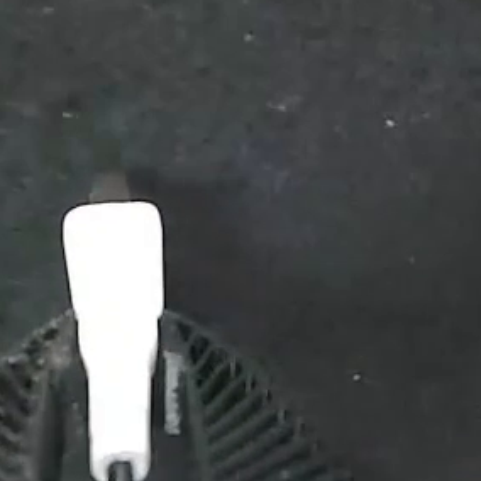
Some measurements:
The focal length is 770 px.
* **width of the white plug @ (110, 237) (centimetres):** 1.2
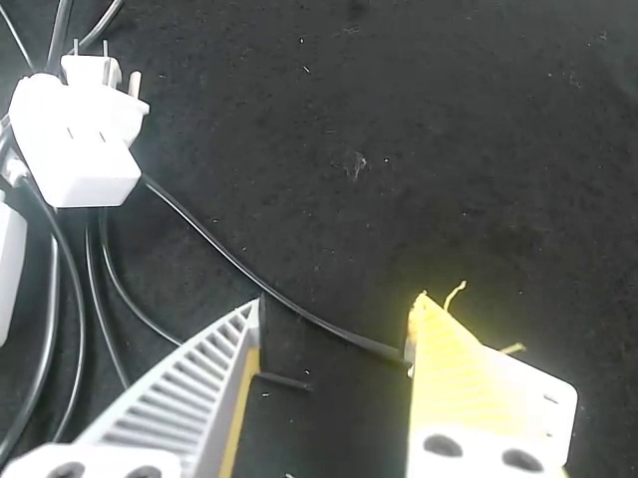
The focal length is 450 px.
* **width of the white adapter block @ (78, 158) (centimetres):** 3.3
